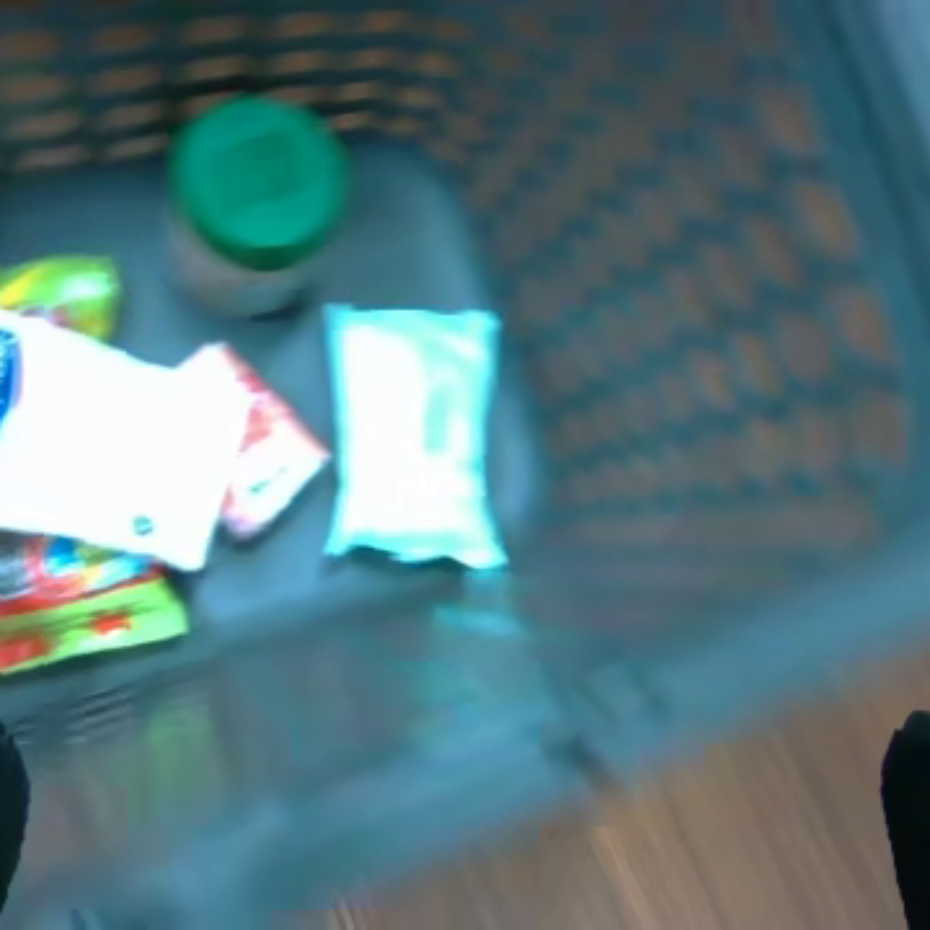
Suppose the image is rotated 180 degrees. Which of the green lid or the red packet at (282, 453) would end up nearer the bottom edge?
the green lid
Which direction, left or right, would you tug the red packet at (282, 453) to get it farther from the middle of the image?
left
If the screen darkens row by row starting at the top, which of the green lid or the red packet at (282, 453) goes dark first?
the green lid
